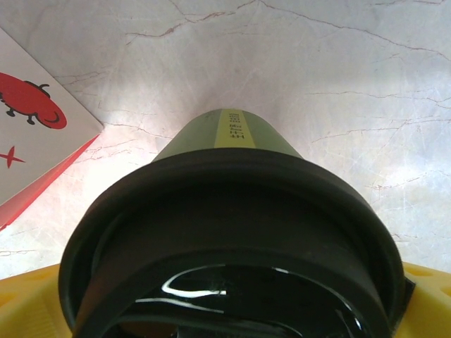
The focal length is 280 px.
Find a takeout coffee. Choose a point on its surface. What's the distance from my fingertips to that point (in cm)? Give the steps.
Where the fingertips would meet: at (226, 274), depth ~ 9.3 cm
Takeout coffee: at (230, 211), depth ~ 5.5 cm
Ahead = object depth - fingertip depth = 5.5 - 9.3 = -3.8 cm
Right of the fingertips ~ 0.0 cm
Down from the fingertips ~ -2.7 cm
Distance = sqrt(ahead**2 + right**2 + down**2) = sqrt((-3.8)**2 + 0.0**2 + (-2.7)**2) = 4.7 cm
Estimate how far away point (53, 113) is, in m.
0.140
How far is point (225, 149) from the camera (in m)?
0.061
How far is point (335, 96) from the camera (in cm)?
15.5
